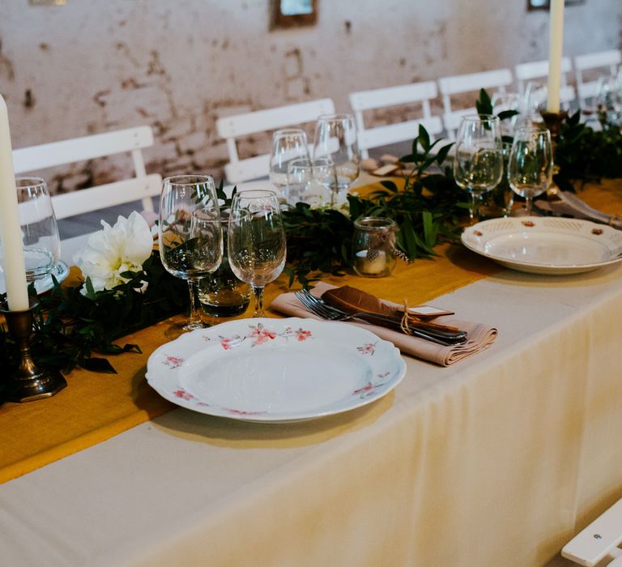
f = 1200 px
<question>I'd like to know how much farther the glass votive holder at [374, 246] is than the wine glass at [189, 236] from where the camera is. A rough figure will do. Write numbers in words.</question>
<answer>Twenty centimetres.</answer>
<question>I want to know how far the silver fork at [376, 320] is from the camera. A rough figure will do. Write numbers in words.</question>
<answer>One hundred thirty centimetres.</answer>
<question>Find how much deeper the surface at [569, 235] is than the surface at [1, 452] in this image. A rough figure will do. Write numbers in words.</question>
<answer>Fifty-three centimetres.</answer>
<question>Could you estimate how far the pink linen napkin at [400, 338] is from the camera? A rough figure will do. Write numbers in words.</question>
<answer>One hundred twenty-six centimetres.</answer>
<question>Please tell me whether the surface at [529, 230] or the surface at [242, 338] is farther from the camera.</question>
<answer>The surface at [529, 230].</answer>
